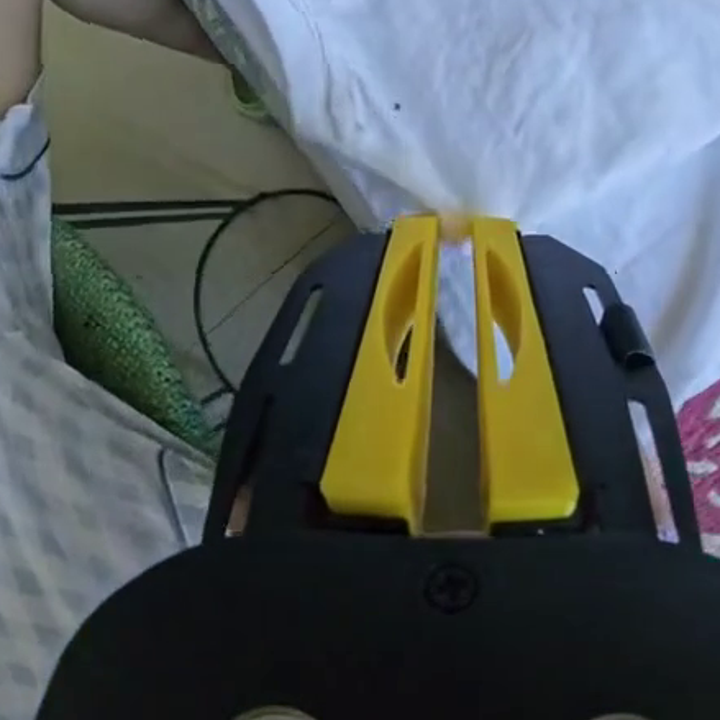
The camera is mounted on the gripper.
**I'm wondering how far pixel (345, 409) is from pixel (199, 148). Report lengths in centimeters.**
81.9 centimeters.

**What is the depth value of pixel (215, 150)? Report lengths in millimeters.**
737 millimeters.

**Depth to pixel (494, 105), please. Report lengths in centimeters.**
14.2 centimeters.

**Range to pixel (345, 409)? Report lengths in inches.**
3.0 inches.

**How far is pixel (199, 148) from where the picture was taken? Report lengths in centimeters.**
74.8 centimeters.

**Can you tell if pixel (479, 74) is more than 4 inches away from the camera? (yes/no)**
Yes.

